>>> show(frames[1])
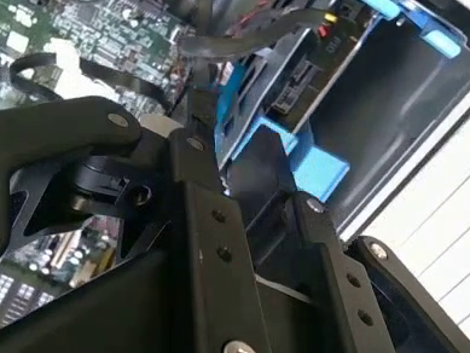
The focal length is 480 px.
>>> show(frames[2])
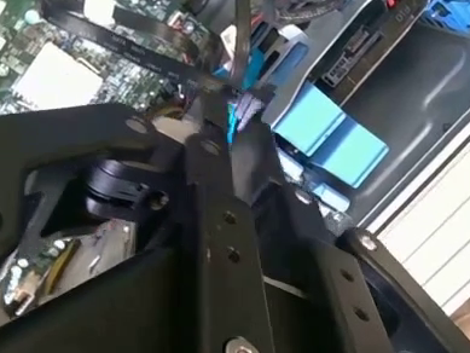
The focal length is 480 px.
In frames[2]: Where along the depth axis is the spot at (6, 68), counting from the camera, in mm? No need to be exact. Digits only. 306
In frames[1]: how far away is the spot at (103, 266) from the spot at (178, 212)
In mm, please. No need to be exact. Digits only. 359
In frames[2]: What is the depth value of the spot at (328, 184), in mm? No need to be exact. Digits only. 234
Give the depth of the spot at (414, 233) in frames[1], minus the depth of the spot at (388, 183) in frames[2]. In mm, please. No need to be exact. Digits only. 211
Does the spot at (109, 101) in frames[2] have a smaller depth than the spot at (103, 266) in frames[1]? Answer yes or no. yes
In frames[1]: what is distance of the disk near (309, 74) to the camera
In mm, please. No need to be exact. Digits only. 213
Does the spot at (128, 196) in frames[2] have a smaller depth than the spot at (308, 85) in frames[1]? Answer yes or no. yes
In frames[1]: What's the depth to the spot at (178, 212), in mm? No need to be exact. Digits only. 90
